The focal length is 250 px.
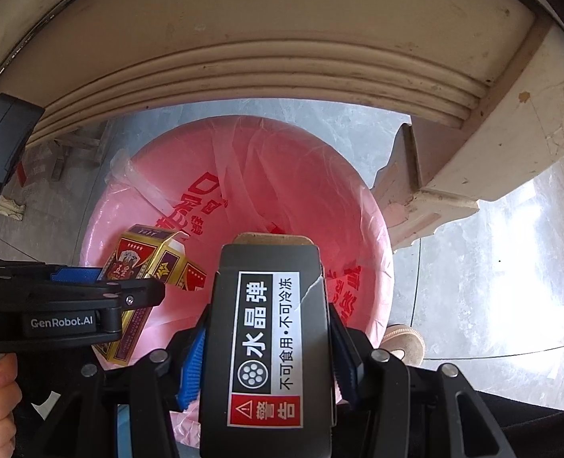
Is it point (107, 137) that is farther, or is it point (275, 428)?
point (107, 137)

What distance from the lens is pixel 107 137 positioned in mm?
544

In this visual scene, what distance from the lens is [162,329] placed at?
0.745ft

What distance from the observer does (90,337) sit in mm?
67

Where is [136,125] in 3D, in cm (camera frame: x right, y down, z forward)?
(-39.9, -29.8, 55.4)

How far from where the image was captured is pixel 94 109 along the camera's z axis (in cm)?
9.4

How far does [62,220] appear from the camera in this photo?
0.504m

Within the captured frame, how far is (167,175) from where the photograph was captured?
0.218 meters

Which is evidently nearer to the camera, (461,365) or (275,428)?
(275,428)

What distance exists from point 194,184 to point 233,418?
0.232 m

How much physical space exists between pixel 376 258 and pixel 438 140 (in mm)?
85

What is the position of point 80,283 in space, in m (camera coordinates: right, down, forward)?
(-0.095, 0.024, 0.085)

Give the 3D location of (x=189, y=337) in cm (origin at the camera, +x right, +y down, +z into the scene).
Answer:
(-3.4, 4.0, 8.0)

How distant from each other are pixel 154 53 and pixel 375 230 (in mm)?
156

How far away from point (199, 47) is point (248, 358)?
0.386 feet

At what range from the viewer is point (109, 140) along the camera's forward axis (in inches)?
21.91

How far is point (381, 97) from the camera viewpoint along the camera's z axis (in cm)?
8.5

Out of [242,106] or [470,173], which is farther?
[242,106]

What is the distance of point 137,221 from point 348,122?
1.515 ft

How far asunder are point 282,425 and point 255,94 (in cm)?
12.9

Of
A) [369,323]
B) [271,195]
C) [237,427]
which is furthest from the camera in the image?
[271,195]

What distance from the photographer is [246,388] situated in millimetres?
72

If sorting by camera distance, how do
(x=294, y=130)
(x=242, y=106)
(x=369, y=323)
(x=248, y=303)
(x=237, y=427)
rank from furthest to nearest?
(x=242, y=106), (x=294, y=130), (x=369, y=323), (x=248, y=303), (x=237, y=427)
